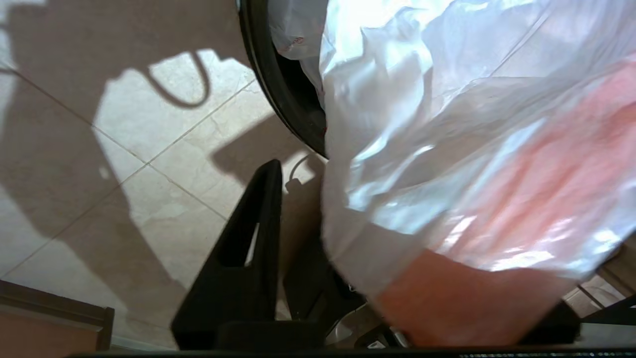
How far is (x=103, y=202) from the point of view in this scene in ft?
1.563

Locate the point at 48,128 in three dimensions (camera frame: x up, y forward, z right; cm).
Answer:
(6.7, 39.2, -33.0)

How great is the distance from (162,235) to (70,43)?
1.041 ft

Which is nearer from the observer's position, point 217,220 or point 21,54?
point 21,54

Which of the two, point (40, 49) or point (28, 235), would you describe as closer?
point (40, 49)

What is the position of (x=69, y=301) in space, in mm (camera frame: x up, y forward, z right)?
(-209, 563, -438)

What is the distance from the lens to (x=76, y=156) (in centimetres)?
42.3

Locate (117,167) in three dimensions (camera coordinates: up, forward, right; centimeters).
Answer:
(2.1, 45.3, -28.3)

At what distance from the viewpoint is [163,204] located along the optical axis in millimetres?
515

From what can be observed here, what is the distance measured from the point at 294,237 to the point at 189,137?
308mm

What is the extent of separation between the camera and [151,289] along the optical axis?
2.038 feet

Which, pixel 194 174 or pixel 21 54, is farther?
pixel 194 174

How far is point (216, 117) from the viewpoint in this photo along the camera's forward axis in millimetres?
459

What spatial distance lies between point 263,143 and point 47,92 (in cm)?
27.0

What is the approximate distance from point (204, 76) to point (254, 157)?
14.8 cm

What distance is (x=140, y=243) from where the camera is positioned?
546mm

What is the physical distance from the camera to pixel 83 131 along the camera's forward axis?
0.407 meters

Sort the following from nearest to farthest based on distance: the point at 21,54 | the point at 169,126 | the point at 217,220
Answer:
the point at 21,54, the point at 169,126, the point at 217,220

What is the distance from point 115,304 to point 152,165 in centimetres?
32.7

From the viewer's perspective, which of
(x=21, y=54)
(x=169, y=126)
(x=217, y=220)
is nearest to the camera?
(x=21, y=54)

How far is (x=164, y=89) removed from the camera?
41.2cm

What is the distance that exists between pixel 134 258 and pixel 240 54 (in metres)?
0.397

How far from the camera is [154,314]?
0.668 m
